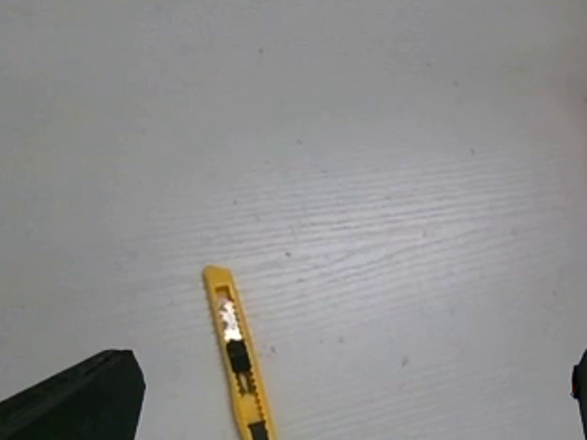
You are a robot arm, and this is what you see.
**Question:** Find which of the slim yellow-black cutter at (242, 367) and the point at (372, 45) lies farther from the camera.
**Answer:** The point at (372, 45), I'd say.

**Question:** Please tell me the depth of the point at (208, 188) as seen from the camera.
**Answer:** Roughly 0.389 m.

**Question:** How far away from the viewer does the point at (73, 234) sit?
**Answer:** About 0.372 m from the camera.

**Question:** Camera-to-point at (34, 32) range?
**Answer:** 0.406 m from the camera.

**Question:** hey which is further back, the point at (128, 364) or the point at (195, 186)
**Answer:** The more distant is the point at (195, 186).

